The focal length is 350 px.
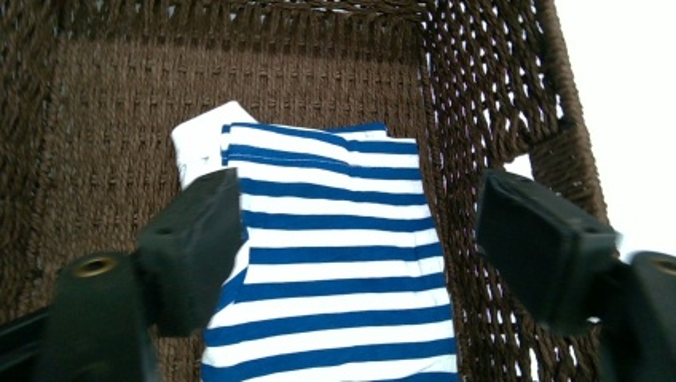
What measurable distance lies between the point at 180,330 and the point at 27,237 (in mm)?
178

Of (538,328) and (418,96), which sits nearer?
(538,328)

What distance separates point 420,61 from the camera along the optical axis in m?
0.281

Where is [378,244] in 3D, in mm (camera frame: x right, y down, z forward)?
(24, 31, 202)

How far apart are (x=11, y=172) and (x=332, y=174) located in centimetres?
16.6

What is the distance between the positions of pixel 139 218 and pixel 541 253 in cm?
20.7

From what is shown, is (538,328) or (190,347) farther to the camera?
(190,347)

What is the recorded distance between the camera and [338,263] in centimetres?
19.1

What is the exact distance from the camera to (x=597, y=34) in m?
0.346

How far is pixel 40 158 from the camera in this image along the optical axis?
0.655 ft

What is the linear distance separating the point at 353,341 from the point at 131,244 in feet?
0.452

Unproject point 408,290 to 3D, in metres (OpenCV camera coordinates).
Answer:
(0.040, 0.057, 0.198)

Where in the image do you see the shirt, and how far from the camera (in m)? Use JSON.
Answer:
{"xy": [335, 245], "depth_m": 0.194}

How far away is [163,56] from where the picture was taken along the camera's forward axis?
23.2 centimetres

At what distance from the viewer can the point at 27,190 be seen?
7.45 inches

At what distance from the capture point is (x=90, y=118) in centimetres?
21.3

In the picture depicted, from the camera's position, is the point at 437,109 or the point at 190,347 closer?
the point at 190,347

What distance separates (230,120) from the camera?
0.650ft
